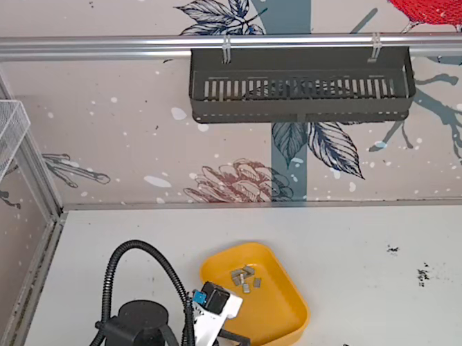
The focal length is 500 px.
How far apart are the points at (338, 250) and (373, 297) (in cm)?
13.9
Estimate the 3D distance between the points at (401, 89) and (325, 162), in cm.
29.8
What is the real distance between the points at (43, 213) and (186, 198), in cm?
35.9
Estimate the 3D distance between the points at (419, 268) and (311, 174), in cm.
33.9
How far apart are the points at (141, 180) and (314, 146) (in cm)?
42.7
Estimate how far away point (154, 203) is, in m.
1.27
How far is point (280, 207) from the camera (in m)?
1.28
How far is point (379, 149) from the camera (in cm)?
117.1
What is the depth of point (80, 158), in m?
1.18
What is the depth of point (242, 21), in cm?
94.7
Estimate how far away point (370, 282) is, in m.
1.09
